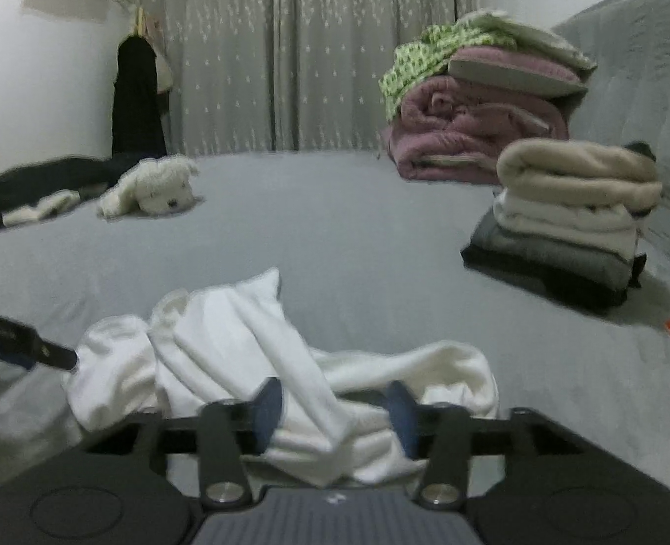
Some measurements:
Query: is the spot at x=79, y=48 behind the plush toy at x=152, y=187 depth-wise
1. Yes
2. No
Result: 1. Yes
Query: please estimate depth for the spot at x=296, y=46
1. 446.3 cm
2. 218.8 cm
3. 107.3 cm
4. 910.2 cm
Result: 2. 218.8 cm
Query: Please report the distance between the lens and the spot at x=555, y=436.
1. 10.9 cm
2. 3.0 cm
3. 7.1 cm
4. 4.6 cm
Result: 3. 7.1 cm
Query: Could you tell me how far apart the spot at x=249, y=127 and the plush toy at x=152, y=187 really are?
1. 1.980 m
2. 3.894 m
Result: 1. 1.980 m
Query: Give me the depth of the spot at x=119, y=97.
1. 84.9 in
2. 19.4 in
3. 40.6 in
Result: 1. 84.9 in
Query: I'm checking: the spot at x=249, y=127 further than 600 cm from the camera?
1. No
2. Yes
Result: 1. No
